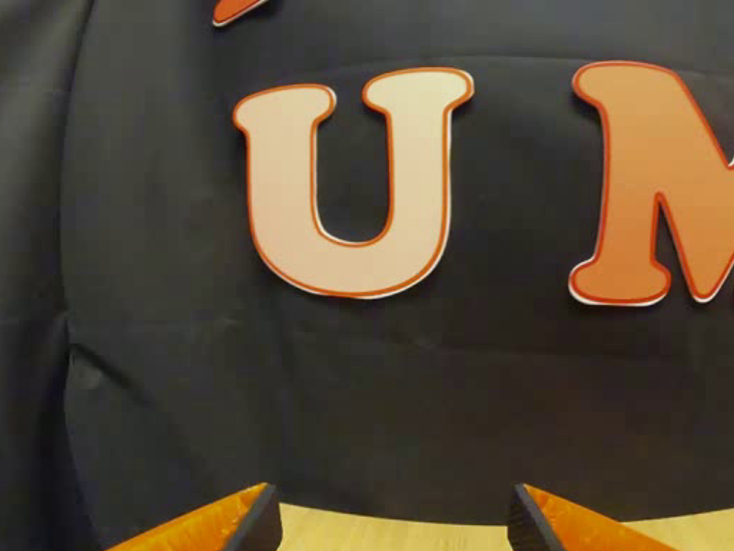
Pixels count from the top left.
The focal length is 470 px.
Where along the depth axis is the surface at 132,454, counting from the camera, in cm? 60.5 centimeters
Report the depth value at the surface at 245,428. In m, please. 0.647 meters
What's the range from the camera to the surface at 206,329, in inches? 25.1 inches
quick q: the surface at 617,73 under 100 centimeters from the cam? yes
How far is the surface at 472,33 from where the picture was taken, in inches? 18.7 inches
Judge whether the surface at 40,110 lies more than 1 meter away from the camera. no
